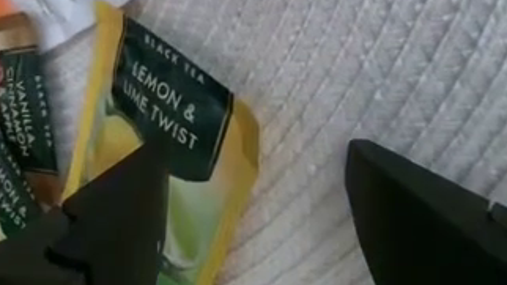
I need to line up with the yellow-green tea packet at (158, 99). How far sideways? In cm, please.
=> 2.6 cm left
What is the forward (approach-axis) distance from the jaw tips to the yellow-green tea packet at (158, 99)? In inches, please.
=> About 0.9 in
